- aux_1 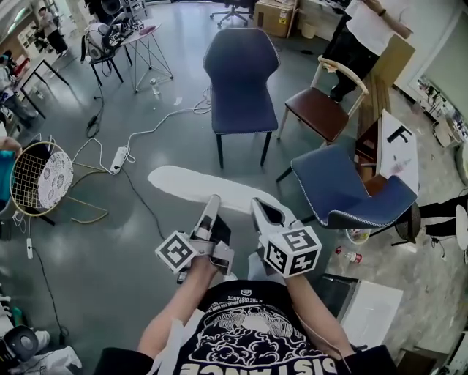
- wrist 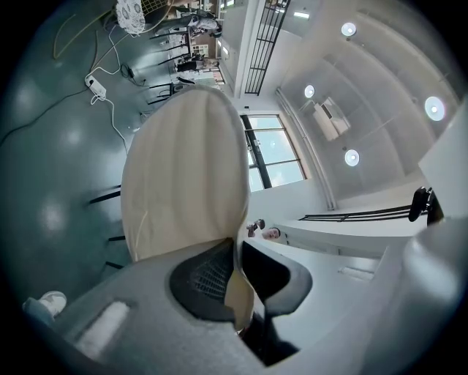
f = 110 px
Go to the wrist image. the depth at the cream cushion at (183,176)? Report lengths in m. 0.12 m.
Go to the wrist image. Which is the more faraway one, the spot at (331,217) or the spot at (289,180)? The spot at (289,180).
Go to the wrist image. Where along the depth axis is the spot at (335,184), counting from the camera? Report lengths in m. 3.39 m.
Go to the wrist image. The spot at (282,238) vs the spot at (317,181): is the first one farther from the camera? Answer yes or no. No.
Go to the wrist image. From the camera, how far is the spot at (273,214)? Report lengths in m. 3.30 m.
